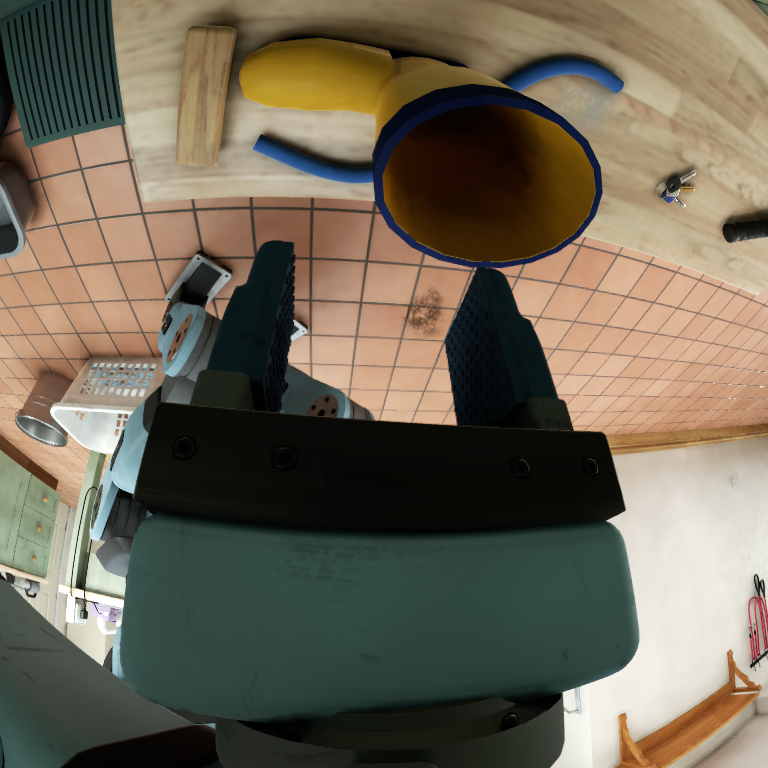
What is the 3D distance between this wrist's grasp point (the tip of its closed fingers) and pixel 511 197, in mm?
127

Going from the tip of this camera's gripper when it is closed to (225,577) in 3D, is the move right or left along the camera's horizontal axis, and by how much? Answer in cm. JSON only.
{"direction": "left", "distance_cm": 2.1}

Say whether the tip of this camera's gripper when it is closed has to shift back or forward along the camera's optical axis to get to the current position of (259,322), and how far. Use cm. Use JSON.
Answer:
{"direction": "back", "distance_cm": 4.1}

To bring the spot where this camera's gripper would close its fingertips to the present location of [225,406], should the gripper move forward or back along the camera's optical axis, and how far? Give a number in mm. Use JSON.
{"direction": "back", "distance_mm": 56}

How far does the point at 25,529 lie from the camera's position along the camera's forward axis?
6.089 ft

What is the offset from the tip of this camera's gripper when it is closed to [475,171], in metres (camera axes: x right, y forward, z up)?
(0.061, 0.093, 0.108)

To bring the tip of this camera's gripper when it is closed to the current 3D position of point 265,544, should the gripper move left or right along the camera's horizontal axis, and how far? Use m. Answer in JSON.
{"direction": "left", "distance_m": 0.016}

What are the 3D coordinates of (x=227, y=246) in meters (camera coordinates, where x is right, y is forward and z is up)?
(-0.418, 0.935, 0.367)

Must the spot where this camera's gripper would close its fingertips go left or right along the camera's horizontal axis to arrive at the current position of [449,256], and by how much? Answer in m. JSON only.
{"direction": "right", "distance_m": 0.032}

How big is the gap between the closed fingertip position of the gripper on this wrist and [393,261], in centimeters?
95.1

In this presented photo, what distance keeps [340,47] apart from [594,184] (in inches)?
8.92

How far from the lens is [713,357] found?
149.9 centimetres

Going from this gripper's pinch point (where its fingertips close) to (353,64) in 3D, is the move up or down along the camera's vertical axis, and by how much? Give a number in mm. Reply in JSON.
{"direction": "up", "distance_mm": 203}

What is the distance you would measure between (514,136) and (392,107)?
104 mm

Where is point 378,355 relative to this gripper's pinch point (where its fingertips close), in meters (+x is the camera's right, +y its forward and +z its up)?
(-0.018, 1.242, 0.071)

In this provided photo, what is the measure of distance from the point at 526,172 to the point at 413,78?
85 millimetres

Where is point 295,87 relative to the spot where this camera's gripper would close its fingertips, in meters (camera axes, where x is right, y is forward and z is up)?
(-0.067, 0.108, 0.202)

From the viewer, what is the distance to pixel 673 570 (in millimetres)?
1666

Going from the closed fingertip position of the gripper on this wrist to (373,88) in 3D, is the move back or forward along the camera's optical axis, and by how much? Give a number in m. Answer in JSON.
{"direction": "forward", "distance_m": 0.087}

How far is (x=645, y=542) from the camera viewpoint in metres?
1.763
